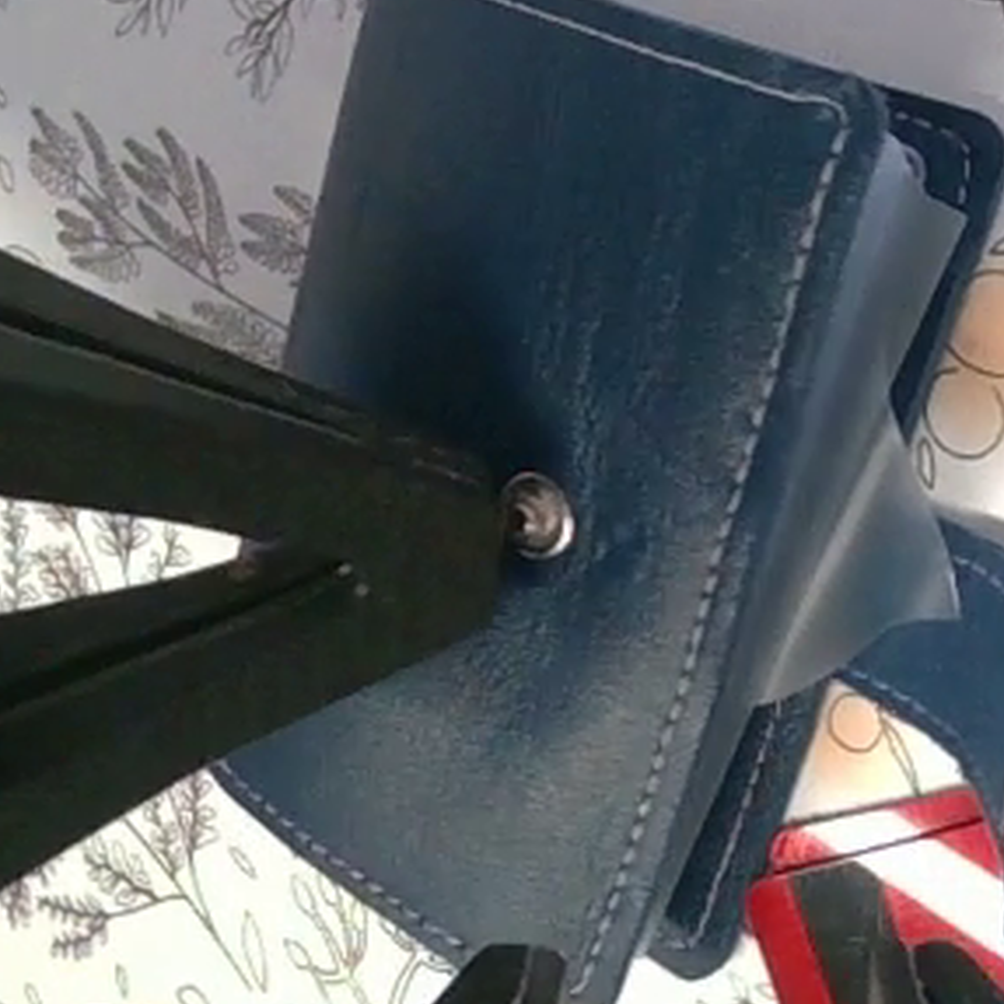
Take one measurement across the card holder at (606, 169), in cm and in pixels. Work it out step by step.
True span ~ 9.8 cm
Edges: (420, 940), (704, 31)
Span in pixels = sqrt((704 - 420)**2 + (940 - 31)**2) = 952 px
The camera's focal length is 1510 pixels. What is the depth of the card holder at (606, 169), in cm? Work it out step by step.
Distance from the camera = focal length * true span / span in pixels = 1510 * 9.8 / 952 = 15.5 cm
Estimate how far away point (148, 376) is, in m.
0.133
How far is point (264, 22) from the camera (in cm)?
20.4
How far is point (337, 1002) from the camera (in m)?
0.212
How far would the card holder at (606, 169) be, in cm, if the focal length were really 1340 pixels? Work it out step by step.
Distance from the camera = focal length * true span / span in pixels = 1340 * 9.8 / 952 = 13.8 cm
